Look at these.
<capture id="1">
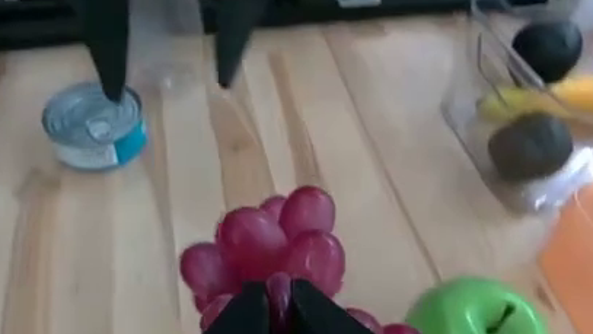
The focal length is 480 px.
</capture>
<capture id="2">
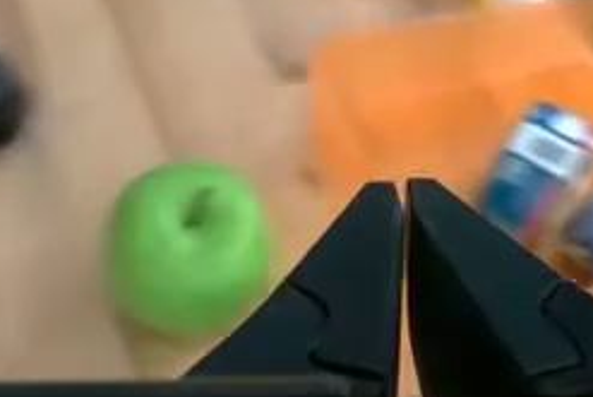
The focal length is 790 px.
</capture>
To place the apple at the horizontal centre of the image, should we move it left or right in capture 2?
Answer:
Right.
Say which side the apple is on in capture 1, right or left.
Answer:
Right.
